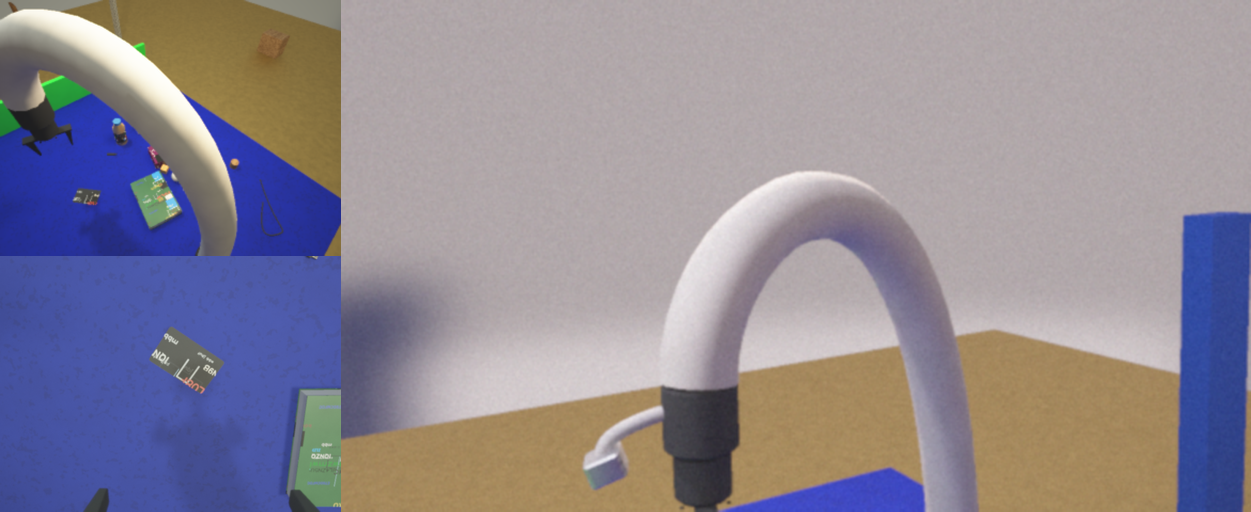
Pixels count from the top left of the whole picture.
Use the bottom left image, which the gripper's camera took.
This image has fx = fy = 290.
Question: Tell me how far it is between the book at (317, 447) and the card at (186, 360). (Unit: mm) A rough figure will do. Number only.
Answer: 211

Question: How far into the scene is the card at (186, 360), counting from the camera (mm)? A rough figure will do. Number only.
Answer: 381

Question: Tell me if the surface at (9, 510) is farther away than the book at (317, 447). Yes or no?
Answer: Yes

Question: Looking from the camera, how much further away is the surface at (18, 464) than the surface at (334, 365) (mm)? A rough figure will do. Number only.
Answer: 64

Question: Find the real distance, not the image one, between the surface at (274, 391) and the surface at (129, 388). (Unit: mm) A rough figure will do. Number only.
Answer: 198

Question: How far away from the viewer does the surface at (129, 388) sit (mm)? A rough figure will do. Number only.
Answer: 397

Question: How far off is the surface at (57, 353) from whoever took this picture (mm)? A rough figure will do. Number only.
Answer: 385

